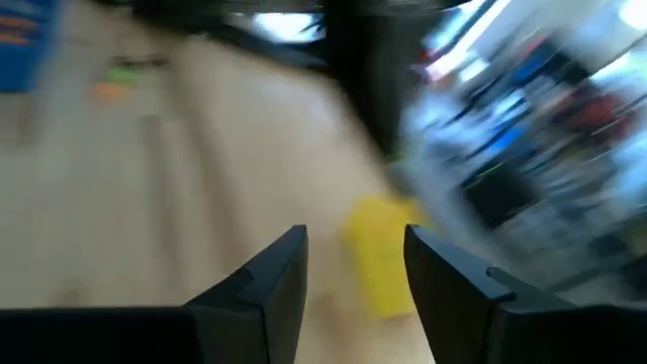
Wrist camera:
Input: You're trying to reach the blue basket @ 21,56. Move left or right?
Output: left
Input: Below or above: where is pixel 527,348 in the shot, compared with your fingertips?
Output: below
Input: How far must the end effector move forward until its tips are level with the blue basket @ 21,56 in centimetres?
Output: 19.7
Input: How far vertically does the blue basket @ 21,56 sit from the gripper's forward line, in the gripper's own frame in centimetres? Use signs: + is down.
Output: -5.9
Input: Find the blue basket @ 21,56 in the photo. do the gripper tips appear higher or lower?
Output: lower
